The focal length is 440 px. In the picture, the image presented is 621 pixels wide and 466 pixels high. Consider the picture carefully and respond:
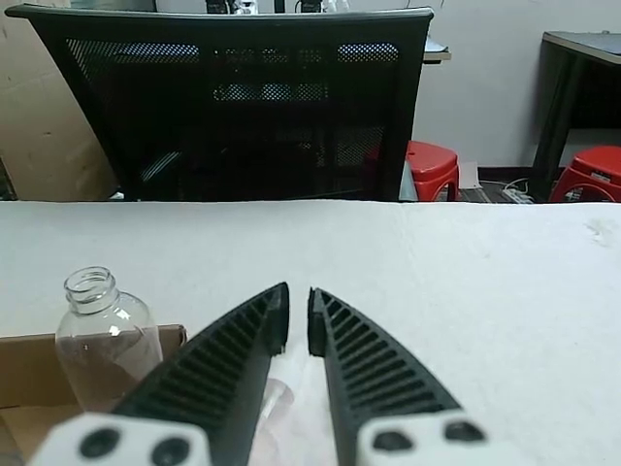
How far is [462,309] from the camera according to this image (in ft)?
1.114

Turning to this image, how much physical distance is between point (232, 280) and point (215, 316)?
0.150 feet

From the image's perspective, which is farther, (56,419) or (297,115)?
(297,115)

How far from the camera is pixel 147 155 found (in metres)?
0.652

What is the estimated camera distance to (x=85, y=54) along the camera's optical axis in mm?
533

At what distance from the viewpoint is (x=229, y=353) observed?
10.2cm

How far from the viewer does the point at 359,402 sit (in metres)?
0.087

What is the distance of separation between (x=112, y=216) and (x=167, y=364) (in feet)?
1.371

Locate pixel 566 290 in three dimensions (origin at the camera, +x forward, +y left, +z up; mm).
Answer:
(361, -203, -47)

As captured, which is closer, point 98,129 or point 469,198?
point 98,129

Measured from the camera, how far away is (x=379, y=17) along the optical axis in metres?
0.446

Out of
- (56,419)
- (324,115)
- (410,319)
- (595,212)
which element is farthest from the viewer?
(324,115)

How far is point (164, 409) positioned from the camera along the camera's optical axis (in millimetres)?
84

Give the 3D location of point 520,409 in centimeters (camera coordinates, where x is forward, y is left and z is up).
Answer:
(26.3, -12.1, -10.5)

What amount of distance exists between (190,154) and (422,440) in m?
0.620

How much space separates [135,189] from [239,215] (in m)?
0.325

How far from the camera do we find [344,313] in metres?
0.125

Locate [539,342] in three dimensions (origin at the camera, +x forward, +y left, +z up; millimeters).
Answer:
(311, -156, -77)

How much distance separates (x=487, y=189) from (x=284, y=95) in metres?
1.961

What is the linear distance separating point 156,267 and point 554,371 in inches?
12.59

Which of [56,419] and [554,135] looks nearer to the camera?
[56,419]

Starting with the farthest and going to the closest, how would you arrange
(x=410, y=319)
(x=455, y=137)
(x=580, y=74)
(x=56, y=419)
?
(x=455, y=137) → (x=580, y=74) → (x=410, y=319) → (x=56, y=419)

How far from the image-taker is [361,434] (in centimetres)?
7.7
